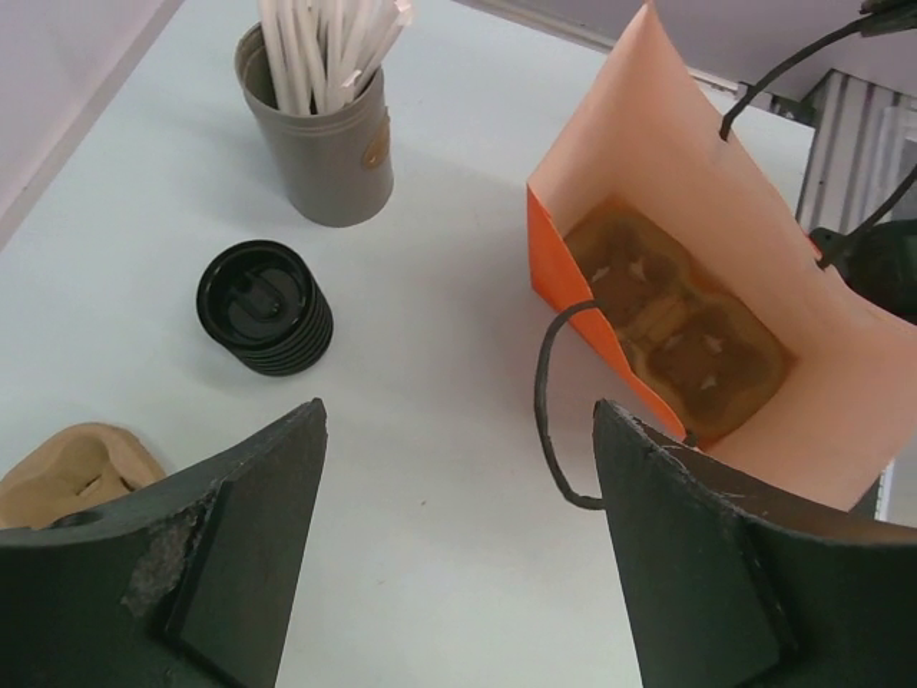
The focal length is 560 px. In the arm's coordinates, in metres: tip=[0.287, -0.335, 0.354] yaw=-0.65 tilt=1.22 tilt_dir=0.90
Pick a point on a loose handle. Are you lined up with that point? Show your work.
Loose handle: at (542, 400)
Where the gripper would land if it went straight down: (445, 503)
Error right in the image: about 0.086 m
Error up in the image: about 0.089 m
Image right, in the arm's axes = (cos(yaw), sin(yaw)) = (cos(-0.65), sin(-0.65)) = (0.796, -0.605)
Image up, in the arm's axes = (-sin(yaw), cos(yaw)) = (0.605, 0.796)
Move = error right * image right + error up * image up = 0.086 * (0.796, -0.605) + 0.089 * (0.605, 0.796) = (0.122, 0.019) m
Goal = tip + move = (0.287, -0.335) + (0.122, 0.019) = (0.409, -0.316) m
Distance to move = sqrt(0.122^2 + 0.019^2) = 0.123 m
Lined up (within 0.02 m)? 0.123 >= 0.02, so no
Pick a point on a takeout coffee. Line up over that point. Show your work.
Takeout coffee: at (265, 306)
Where the gripper would land if it went straight down: (445, 503)
Error right in the image: about -0.143 m
Error up in the image: about 0.145 m
Image right, in the arm's axes = (cos(yaw), sin(yaw)) = (cos(-0.65), sin(-0.65)) = (0.796, -0.605)
Image up, in the arm's axes = (-sin(yaw), cos(yaw)) = (0.605, 0.796)
Move = error right * image right + error up * image up = -0.143 * (0.796, -0.605) + 0.145 * (0.605, 0.796) = (-0.026, 0.202) m
Goal = tip + move = (0.287, -0.335) + (-0.026, 0.202) = (0.261, -0.133) m
Distance to move = sqrt((-0.026)^2 + 0.202^2) = 0.204 m
Lined up before the move (within 0.02 m)? 0.204 >= 0.02, so no
